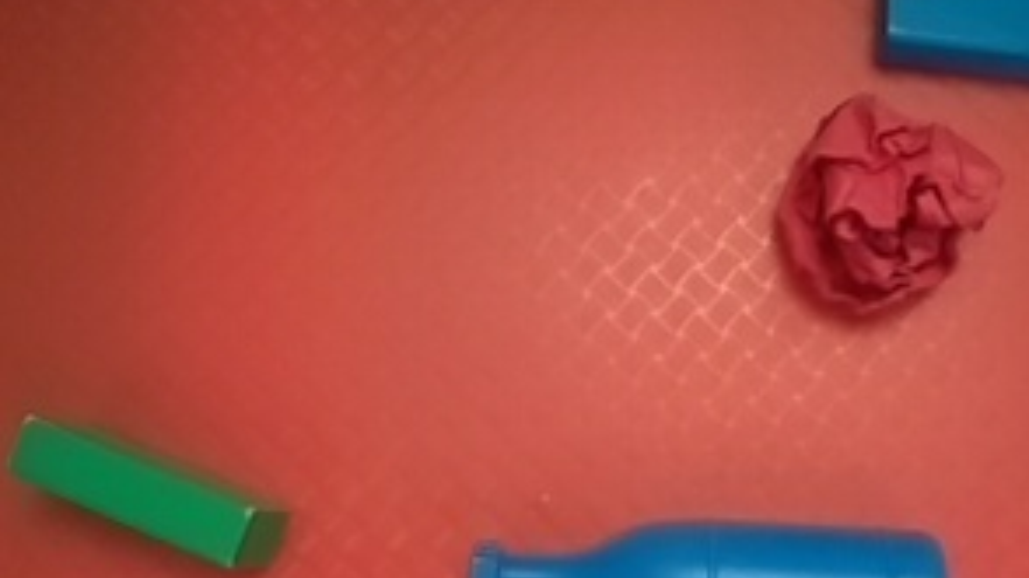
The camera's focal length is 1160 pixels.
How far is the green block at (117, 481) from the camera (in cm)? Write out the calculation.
Physical span: about 6.8 cm
Edges: (20, 439), (273, 549)
Apparent span = sqrt((273 - 20)^2 + (549 - 439)^2) = 276 px
Distance from the camera = focal length * physical span / apparent span = 1160 * 6.8 / 276 = 28.6 cm
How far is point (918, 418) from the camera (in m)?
0.303
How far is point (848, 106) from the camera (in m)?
0.285
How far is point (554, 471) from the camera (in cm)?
29.9
